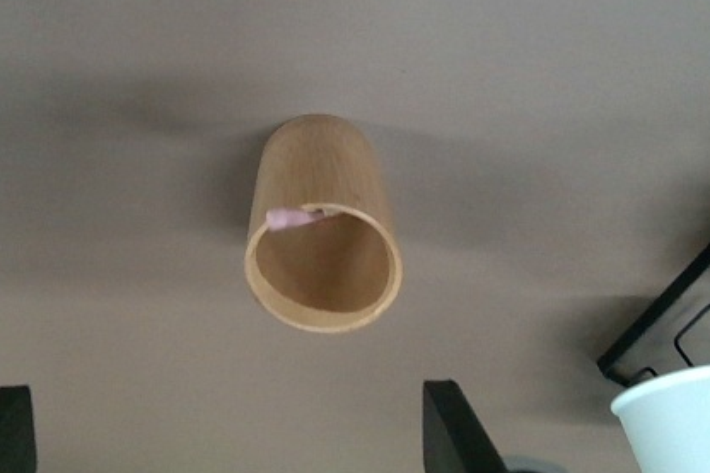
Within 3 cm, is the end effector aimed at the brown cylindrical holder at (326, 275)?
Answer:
Nope.
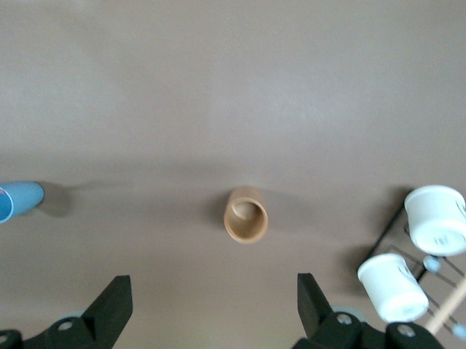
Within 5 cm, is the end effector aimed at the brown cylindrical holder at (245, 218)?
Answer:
Nope.
